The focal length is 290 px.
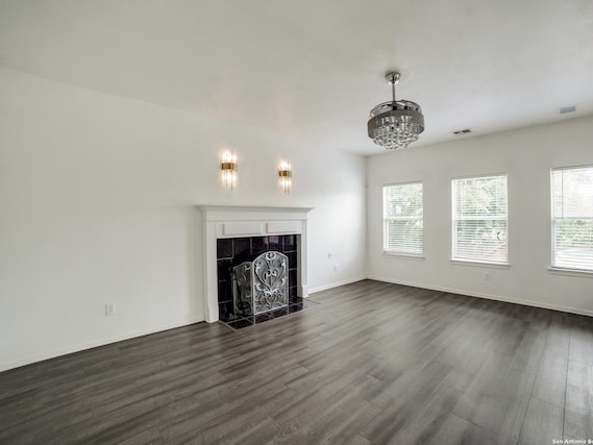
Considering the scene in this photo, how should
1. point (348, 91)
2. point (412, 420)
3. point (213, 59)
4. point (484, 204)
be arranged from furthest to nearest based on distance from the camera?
1. point (484, 204)
2. point (348, 91)
3. point (213, 59)
4. point (412, 420)

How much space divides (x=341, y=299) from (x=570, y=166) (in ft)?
12.8

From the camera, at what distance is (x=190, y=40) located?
7.53ft

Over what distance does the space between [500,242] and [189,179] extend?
494cm

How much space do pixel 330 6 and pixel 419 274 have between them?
4913 mm

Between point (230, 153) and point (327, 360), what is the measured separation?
3016mm

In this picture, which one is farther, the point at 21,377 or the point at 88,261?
the point at 88,261

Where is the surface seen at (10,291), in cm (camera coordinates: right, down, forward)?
(-266, 64, 281)

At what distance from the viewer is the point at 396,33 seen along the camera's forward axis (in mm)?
2154

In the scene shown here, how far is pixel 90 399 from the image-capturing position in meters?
2.31

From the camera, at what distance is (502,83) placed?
292cm

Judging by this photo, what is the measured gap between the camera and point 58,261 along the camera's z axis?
119 inches

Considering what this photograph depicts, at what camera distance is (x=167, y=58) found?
2.58 metres

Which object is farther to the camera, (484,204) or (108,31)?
(484,204)

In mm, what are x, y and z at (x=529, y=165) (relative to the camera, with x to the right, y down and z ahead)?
(3591, -881, 4274)

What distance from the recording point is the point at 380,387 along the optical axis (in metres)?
2.32

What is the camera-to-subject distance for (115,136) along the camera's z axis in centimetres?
335

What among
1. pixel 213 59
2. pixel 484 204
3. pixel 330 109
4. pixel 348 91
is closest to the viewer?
pixel 213 59

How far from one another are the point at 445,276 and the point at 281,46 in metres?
4.73

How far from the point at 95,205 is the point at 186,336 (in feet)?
5.84

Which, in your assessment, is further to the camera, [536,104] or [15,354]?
[536,104]

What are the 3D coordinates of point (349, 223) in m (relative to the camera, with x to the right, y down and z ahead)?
(1.13, 0.02, 6.03)

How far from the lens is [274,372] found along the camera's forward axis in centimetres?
259
